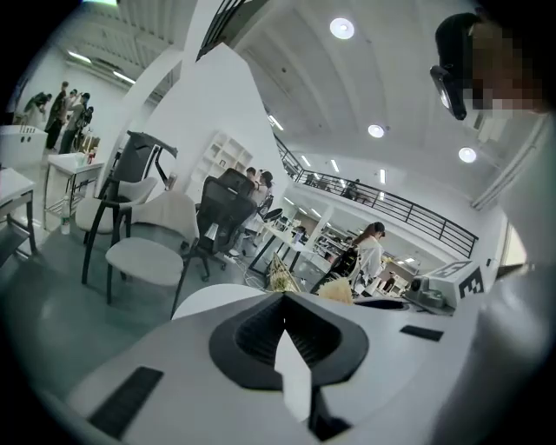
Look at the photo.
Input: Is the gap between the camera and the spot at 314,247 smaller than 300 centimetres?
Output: No
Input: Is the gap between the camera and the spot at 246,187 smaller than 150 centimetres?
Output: Yes
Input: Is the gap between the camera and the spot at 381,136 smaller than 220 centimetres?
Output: No
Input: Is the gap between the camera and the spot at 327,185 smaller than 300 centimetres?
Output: No
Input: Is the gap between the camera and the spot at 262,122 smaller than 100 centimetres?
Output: No
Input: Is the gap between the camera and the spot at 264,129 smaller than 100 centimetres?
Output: No
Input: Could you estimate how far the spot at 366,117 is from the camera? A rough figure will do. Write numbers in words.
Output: Three hundred thirty centimetres
